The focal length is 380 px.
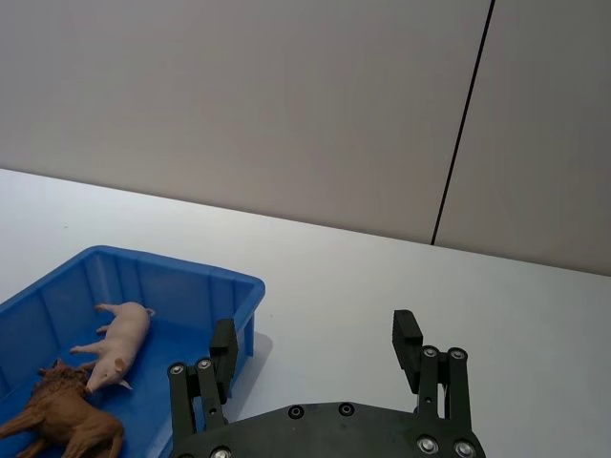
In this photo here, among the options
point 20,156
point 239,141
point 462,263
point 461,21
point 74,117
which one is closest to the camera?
point 461,21

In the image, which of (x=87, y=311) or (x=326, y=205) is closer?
(x=87, y=311)

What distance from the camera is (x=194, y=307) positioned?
1.157 ft

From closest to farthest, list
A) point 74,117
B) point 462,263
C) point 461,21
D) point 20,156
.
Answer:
1. point 461,21
2. point 462,263
3. point 74,117
4. point 20,156

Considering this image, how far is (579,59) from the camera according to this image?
1.320 ft

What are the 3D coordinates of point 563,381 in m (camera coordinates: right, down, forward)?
(0.236, 0.138, 0.339)

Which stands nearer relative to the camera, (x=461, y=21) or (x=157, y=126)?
(x=461, y=21)

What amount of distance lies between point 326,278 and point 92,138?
45.7 centimetres

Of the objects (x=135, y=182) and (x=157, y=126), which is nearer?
(x=157, y=126)

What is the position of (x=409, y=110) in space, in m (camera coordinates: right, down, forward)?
(0.133, -0.151, 0.475)

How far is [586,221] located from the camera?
0.475 m

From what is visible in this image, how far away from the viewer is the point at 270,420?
10.5cm

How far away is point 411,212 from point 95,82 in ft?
1.669

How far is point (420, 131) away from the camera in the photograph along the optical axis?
0.483 m

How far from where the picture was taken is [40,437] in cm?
25.3

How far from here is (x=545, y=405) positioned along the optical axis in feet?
1.032

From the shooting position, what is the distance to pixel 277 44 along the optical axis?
18.92 inches

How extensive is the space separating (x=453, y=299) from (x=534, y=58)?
0.932ft

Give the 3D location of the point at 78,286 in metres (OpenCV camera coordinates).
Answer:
(-0.204, 0.052, 0.337)

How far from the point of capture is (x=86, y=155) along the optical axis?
2.075 feet

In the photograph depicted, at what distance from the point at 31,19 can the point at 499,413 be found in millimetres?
755

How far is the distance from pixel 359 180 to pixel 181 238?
0.858 ft

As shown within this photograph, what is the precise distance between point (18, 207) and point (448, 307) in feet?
2.046
